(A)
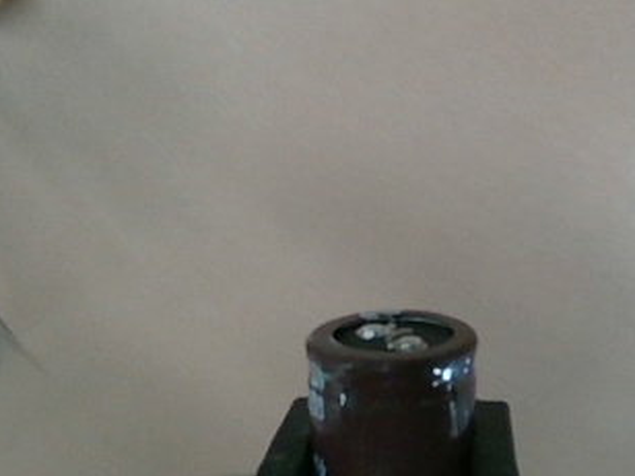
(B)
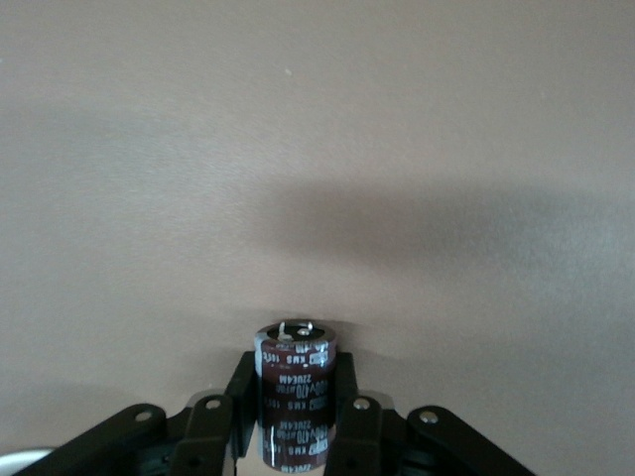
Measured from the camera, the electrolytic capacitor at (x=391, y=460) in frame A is 133 mm away.
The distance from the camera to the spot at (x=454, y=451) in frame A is 135 mm.
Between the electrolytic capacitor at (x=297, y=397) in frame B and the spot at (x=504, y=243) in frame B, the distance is 97 mm.
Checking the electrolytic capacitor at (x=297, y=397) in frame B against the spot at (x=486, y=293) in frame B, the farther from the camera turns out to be the spot at (x=486, y=293) in frame B.
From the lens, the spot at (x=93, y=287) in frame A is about 324 mm away.
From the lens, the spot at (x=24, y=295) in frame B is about 165 mm away.
